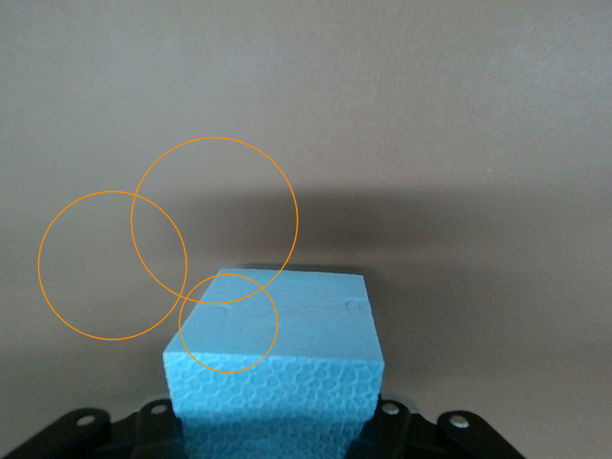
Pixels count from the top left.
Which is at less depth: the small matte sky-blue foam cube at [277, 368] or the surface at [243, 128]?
the small matte sky-blue foam cube at [277, 368]

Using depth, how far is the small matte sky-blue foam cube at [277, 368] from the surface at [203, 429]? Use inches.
about 1.2 in

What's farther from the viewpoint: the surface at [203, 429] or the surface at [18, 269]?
the surface at [18, 269]

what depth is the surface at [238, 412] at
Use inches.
about 4.2 in

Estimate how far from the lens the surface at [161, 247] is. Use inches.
about 6.4 in

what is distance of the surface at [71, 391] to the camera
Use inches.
about 6.8 in

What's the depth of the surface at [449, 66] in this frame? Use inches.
about 6.1 in

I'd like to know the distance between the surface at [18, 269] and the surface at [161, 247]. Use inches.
about 2.4 in

